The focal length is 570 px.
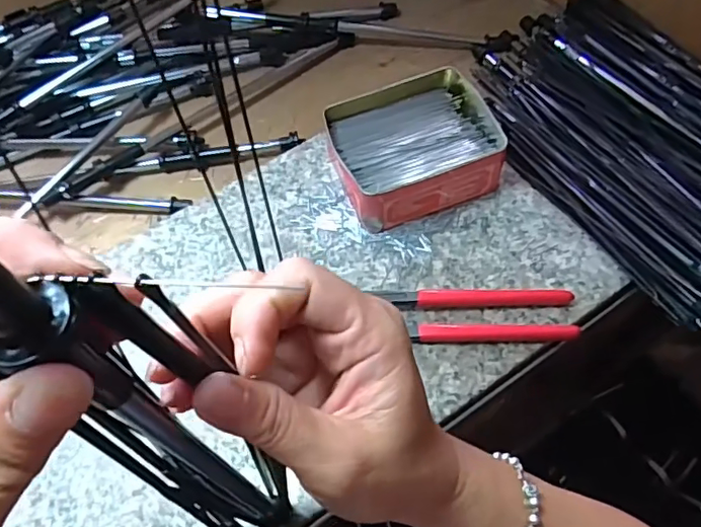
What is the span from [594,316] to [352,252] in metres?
0.179

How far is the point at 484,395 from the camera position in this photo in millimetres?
373

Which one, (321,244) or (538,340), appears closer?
(538,340)

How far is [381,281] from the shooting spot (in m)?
0.422

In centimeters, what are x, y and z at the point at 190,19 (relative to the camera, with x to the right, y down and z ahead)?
(-16.1, -24.6, 57.3)

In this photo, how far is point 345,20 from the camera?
60.1 cm

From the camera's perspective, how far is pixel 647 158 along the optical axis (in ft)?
1.454

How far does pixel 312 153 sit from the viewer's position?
1.610 ft

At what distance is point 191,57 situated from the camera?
1.871ft

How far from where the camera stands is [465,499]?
0.731 feet

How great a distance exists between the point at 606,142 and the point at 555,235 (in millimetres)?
100

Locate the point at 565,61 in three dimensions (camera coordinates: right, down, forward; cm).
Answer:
(19.1, -18.0, 50.5)

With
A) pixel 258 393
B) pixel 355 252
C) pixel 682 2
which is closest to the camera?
pixel 258 393

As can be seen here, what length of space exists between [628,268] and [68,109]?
511mm

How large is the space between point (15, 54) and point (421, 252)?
425 millimetres

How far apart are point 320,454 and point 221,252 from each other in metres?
0.288

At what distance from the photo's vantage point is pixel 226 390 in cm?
16.9

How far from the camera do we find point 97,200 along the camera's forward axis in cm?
50.8

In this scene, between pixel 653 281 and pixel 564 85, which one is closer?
pixel 653 281

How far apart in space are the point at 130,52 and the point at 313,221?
268 mm

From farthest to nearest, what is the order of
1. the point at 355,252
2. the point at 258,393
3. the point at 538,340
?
the point at 355,252, the point at 538,340, the point at 258,393

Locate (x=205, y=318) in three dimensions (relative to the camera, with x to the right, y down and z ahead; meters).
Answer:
(-0.048, 0.018, 0.189)
